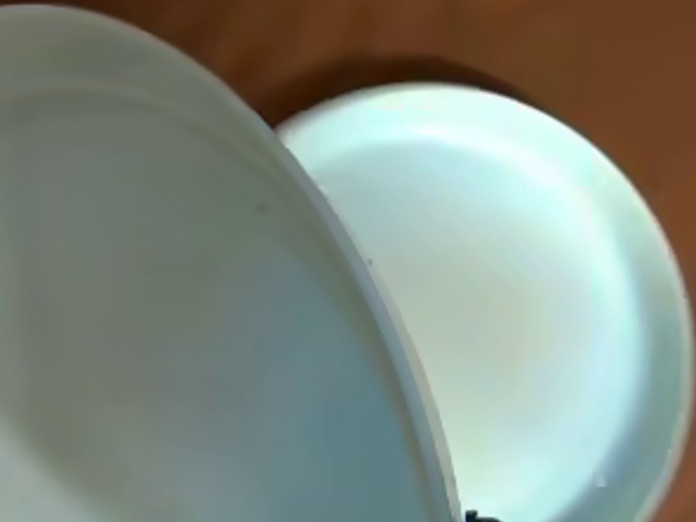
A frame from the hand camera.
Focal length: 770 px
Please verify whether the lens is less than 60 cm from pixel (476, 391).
Yes.
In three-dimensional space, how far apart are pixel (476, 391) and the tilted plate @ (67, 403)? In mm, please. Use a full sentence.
The estimated distance from the tilted plate @ (67, 403) to pixel (476, 391) is 191 mm.
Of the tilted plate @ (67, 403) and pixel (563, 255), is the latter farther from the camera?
Yes.
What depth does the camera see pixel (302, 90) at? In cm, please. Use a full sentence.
The camera sees pixel (302, 90) at a depth of 28.7 cm.
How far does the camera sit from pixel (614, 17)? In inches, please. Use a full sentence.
The distance from the camera to pixel (614, 17) is 12.8 in.
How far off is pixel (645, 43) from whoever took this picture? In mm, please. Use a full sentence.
The range from the camera to pixel (645, 43) is 327 mm.
